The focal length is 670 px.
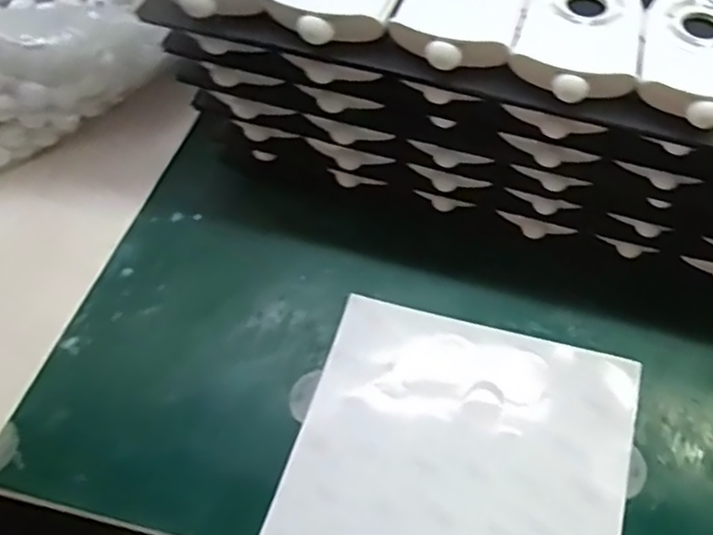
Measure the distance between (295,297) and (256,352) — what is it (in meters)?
0.037

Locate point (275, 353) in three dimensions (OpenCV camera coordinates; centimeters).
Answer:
(-3.9, 4.6, 40.4)

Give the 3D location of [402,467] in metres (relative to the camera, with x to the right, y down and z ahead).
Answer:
(0.028, 0.103, 0.369)

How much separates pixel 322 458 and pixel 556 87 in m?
0.225

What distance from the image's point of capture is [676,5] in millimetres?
298

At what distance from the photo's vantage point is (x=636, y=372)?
0.364 meters

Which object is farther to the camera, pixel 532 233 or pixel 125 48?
pixel 125 48

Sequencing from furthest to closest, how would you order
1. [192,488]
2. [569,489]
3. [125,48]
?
[125,48] > [192,488] > [569,489]

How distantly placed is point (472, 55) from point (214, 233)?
0.217m

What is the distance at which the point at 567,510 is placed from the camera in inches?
13.32

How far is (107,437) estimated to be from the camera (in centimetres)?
40.1

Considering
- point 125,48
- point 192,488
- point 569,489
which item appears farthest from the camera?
point 125,48

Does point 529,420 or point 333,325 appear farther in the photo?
point 333,325

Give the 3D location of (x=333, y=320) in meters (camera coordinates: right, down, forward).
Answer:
(-0.008, 0.029, 0.407)

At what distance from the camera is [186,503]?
37.9 cm

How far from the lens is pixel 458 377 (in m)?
0.382

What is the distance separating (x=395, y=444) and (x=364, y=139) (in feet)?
0.549

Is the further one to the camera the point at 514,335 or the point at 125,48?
the point at 125,48

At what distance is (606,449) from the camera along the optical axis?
0.346 metres

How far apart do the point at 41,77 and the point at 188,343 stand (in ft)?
0.594

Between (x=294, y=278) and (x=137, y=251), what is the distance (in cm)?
9.7

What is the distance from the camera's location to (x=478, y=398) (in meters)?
0.376

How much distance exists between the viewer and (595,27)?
0.972 ft
